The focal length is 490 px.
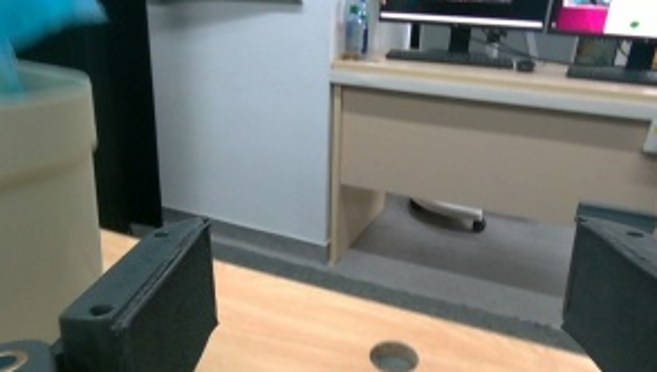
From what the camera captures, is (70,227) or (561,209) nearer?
(70,227)

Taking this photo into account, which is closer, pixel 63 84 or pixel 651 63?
pixel 63 84

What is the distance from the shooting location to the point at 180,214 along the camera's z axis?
206.1 centimetres

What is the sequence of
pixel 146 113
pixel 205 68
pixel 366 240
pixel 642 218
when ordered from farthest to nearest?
pixel 366 240
pixel 205 68
pixel 146 113
pixel 642 218

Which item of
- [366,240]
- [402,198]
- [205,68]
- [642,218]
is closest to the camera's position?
[642,218]

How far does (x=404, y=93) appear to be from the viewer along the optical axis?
4.955ft

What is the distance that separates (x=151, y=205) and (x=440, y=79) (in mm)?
1079

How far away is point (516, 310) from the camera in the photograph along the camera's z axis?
155.1cm

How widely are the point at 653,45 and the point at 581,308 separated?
1.804m

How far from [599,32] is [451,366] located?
1462 millimetres

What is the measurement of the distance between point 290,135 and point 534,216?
84.4 centimetres

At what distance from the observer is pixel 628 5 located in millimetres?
1478

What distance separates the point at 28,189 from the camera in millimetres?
155

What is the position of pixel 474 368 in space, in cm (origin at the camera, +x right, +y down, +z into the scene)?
(14.5, 18.2, 46.8)

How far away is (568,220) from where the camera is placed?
141.6 centimetres

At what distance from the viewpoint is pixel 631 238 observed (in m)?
0.084

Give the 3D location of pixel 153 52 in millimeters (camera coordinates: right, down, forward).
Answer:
(-637, -487, 1836)

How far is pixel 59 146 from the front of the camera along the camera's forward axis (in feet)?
0.523

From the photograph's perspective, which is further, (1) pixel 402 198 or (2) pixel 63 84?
(1) pixel 402 198

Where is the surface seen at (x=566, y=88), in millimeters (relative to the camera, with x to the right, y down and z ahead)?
(658, -269, 1330)

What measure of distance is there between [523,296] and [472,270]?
0.218m

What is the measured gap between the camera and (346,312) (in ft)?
1.814

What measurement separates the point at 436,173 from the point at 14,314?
1467mm
